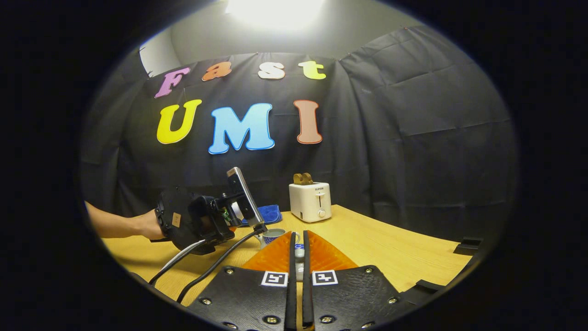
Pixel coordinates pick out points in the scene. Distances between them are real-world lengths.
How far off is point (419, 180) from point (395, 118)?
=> Around 35.5 cm.
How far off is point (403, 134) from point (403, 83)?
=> Around 32.1 cm.
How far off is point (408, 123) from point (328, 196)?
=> Around 52.6 cm.
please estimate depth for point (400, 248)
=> Around 21.0 cm.
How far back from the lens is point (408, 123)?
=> Around 48.8 cm.
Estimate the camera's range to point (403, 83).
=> Around 46.5 cm.
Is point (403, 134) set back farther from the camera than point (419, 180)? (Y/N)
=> Y.
